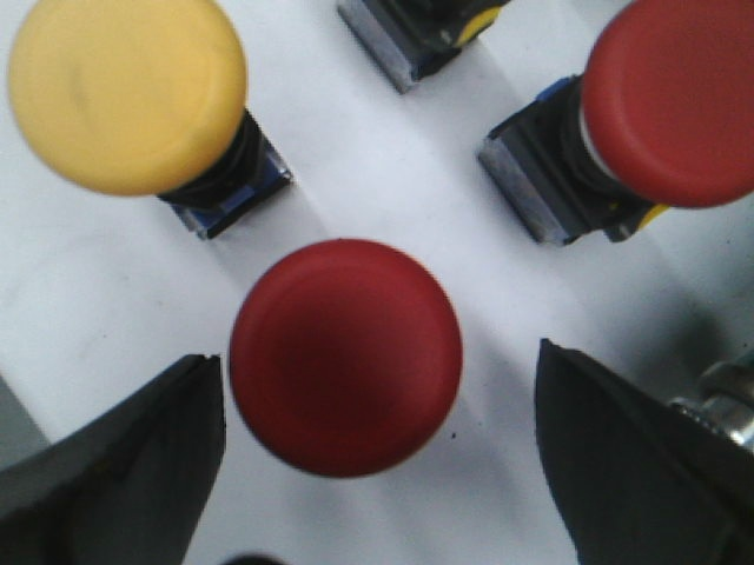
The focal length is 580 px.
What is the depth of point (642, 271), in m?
0.17
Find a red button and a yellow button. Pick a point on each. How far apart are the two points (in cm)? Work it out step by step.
Red button: pixel (346, 340), depth ≈ 9.3 cm
Yellow button: pixel (130, 87), depth ≈ 9.3 cm
Gap across the image ≈ 5.3 cm
Depth gap = 9.3 − 9.3 = 0.0 cm
Distance = √(gap across the image² + depth gap²) = √(5.3² + 0.0²) = 5.3 cm
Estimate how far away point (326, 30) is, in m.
0.17
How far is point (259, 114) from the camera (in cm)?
16.9
